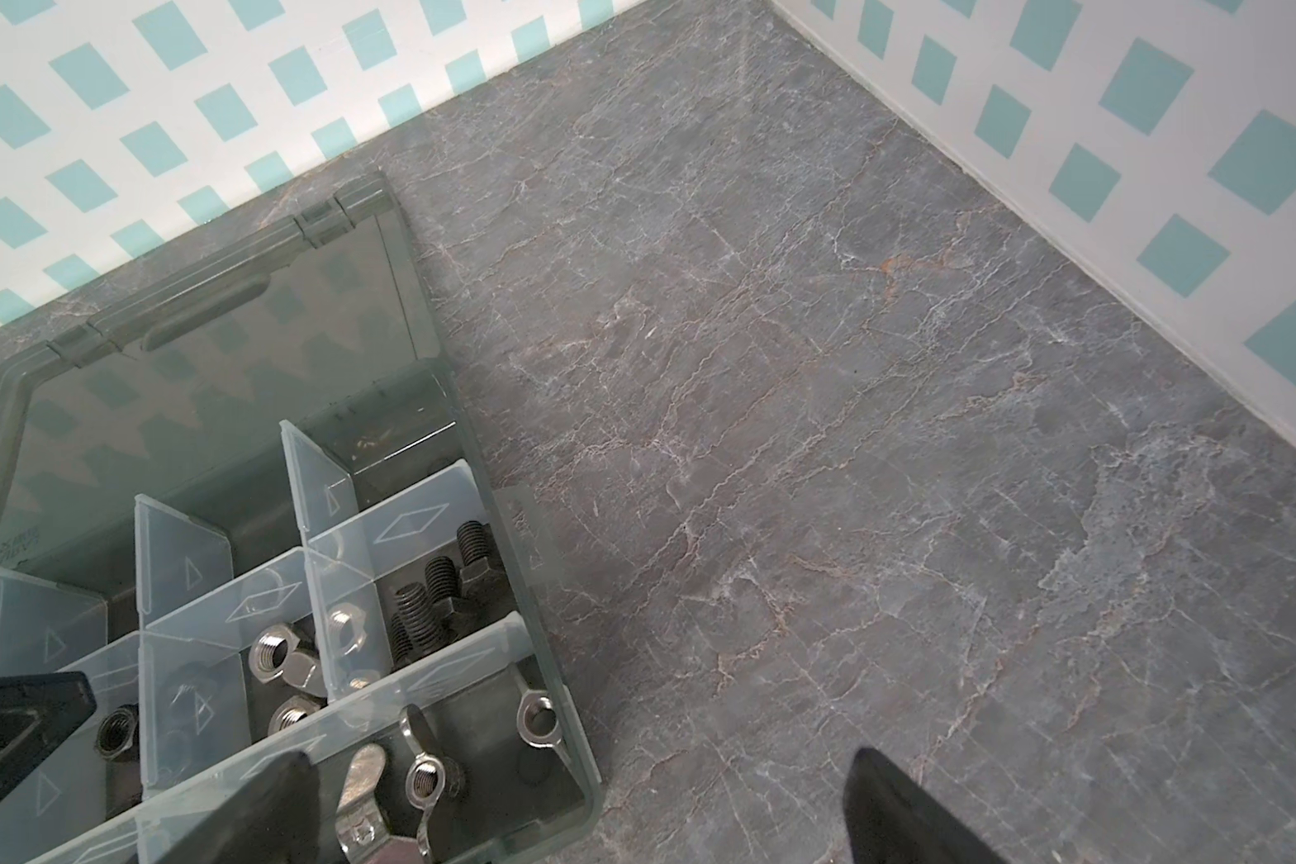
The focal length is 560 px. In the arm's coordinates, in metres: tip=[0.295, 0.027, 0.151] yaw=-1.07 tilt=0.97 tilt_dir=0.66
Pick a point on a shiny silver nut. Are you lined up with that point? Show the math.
Shiny silver nut: at (277, 642)
Where the gripper would land, going straight down: (655, 789)
Offset right in the image ≈ -0.173 m
Offset up in the image ≈ 0.058 m
Image right, in the arm's axes = (cos(yaw), sin(yaw)) = (cos(-1.07), sin(-1.07)) = (0.480, -0.877)
Image up, in the arm's axes = (-sin(yaw), cos(yaw)) = (0.877, 0.480)
Move = offset right * image right + offset up * image up = -0.173 * (0.480, -0.877) + 0.058 * (0.877, 0.480) = (-0.032, 0.180) m
Goal = tip + move = (0.295, 0.027) + (-0.032, 0.180) = (0.263, 0.207) m
Distance to move = sqrt((-0.032)^2 + 0.180^2) = 0.183 m
Lined up (within 0.02 m)? 0.183 >= 0.02, so no
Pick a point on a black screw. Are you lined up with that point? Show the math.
Black screw: at (432, 631)
Where the gripper would land, going straight down: (655, 789)
Offset right in the image ≈ -0.081 m
Offset up in the image ≈ 0.052 m
Image right, in the arm's axes = (cos(yaw), sin(yaw)) = (cos(-1.07), sin(-1.07)) = (0.480, -0.877)
Image up, in the arm's axes = (-sin(yaw), cos(yaw)) = (0.877, 0.480)
Move = offset right * image right + offset up * image up = -0.081 * (0.480, -0.877) + 0.052 * (0.877, 0.480) = (0.007, 0.096) m
Goal = tip + move = (0.295, 0.027) + (0.007, 0.096) = (0.302, 0.123) m
Distance to move = sqrt(0.007^2 + 0.096^2) = 0.096 m
Lined up (within 0.02 m)? 0.096 >= 0.02, so no
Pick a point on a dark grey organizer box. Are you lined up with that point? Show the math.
Dark grey organizer box: at (135, 424)
Where the gripper would land, going straight down: (655, 789)
Offset right in the image ≈ -0.318 m
Offset up in the image ≈ 0.194 m
Image right, in the arm's axes = (cos(yaw), sin(yaw)) = (cos(-1.07), sin(-1.07)) = (0.480, -0.877)
Image up, in the arm's axes = (-sin(yaw), cos(yaw)) = (0.877, 0.480)
Move = offset right * image right + offset up * image up = -0.318 * (0.480, -0.877) + 0.194 * (0.877, 0.480) = (0.017, 0.372) m
Goal = tip + move = (0.295, 0.027) + (0.017, 0.372) = (0.312, 0.399) m
Distance to move = sqrt(0.017^2 + 0.372^2) = 0.372 m
Lined up (within 0.02 m)? 0.372 >= 0.02, so no
